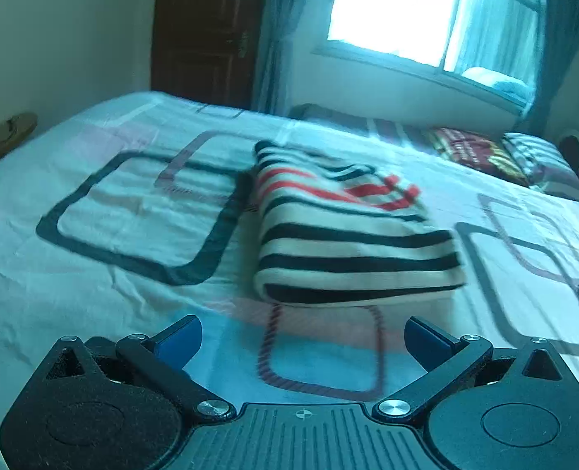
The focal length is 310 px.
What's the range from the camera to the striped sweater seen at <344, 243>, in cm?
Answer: 30.8cm
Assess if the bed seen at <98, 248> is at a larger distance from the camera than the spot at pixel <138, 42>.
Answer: nope
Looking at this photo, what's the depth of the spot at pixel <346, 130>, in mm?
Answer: 1654mm
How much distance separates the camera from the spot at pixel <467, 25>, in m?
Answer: 1.850m
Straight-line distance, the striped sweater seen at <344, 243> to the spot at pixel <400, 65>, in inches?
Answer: 77.4in
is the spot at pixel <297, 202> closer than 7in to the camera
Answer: nope
